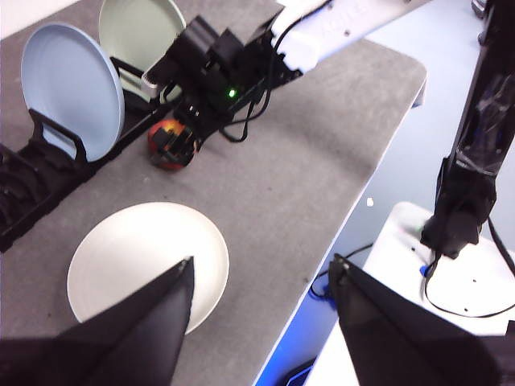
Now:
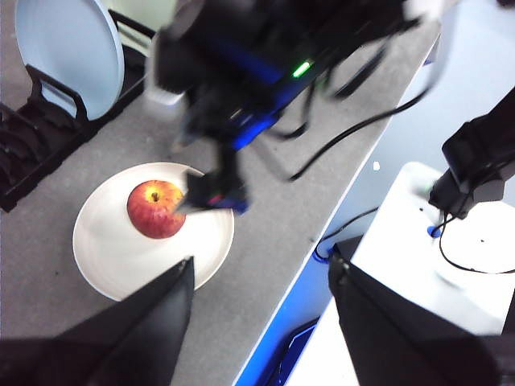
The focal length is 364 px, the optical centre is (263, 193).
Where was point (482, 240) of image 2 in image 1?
[474, 280]
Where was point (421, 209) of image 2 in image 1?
[413, 249]
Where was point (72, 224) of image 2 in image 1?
[67, 265]
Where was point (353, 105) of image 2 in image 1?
[344, 146]
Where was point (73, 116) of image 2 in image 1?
[73, 157]
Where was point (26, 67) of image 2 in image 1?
[29, 110]
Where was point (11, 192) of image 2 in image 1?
[8, 232]
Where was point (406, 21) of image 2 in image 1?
moved
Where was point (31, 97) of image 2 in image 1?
[32, 139]
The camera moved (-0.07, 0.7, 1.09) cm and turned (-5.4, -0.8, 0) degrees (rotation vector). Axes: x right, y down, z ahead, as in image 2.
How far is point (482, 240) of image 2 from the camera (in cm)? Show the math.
Same point in image 1: (474, 280)
Lens distortion: small
Corrected for the turn = (474, 280) rotated by (5.4, 0.8, 0) degrees = (477, 245)
Disparity in x = 477 - 482 = -5 px, too small to triangulate
Depth ≈ 51.5 cm
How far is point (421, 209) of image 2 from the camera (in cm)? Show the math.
Same point in image 1: (413, 249)
Lens distortion: small
Corrected for the turn = (413, 249) rotated by (5.4, 0.8, 0) degrees = (417, 215)
Disparity in y = 215 - 209 = 6 px, too small to triangulate
Depth ≈ 53.7 cm
